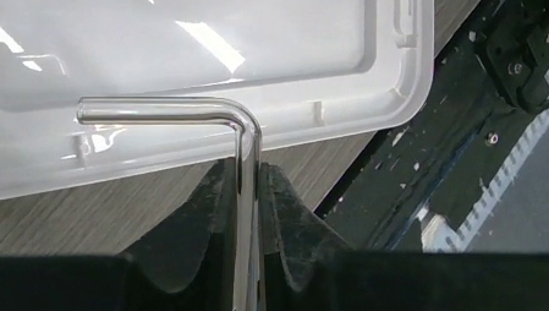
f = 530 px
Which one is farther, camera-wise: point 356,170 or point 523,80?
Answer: point 523,80
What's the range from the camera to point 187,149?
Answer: 26.3cm
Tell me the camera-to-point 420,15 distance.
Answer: 32.2cm
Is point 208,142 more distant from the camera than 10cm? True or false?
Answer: true
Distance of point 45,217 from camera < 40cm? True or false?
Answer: true
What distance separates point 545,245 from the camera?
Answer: 47.5cm
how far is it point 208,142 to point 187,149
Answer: 1.2cm
